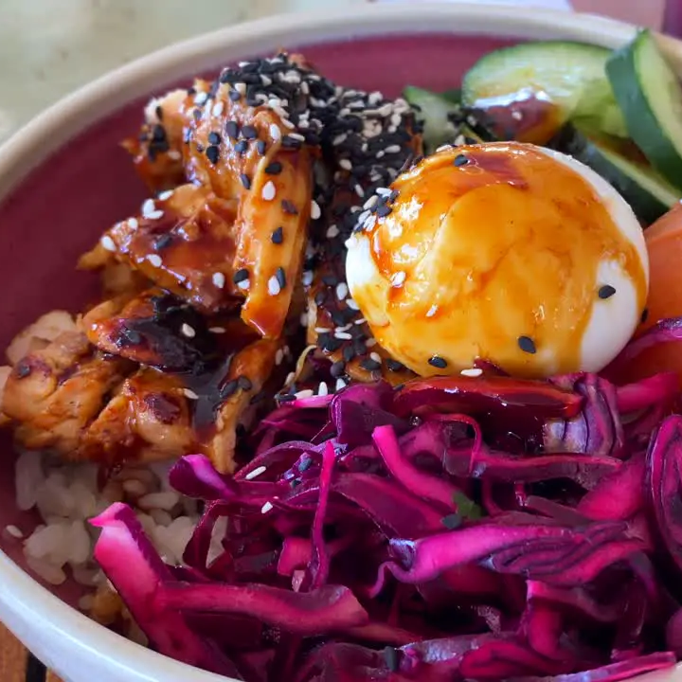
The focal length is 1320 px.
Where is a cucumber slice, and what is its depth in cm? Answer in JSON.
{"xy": [547, 81], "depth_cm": 27.9}
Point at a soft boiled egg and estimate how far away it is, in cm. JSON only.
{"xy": [499, 263], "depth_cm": 21.4}
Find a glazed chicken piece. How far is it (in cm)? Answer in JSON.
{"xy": [226, 194], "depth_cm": 25.1}
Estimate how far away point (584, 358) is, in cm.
21.9
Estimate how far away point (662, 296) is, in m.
0.23
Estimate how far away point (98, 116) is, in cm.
26.8
